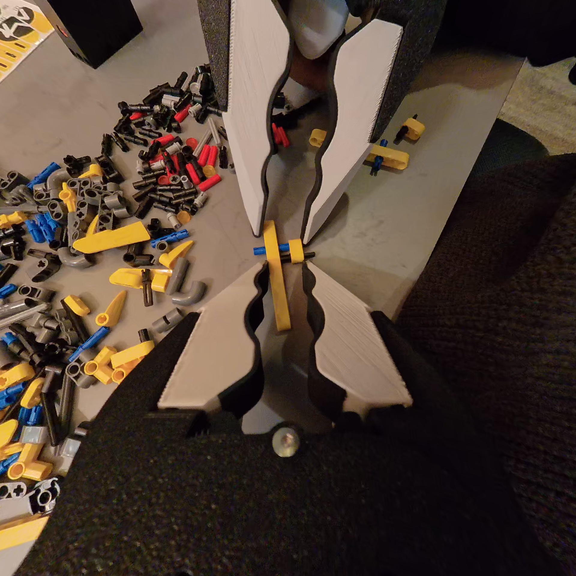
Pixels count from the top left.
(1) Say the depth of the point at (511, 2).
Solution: ~17.1 cm
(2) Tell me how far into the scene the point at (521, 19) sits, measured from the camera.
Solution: ~17.7 cm
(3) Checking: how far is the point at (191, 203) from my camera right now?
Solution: ~16.4 cm
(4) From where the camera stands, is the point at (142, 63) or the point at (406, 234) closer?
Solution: the point at (406, 234)
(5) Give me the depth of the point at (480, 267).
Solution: ~12.6 cm
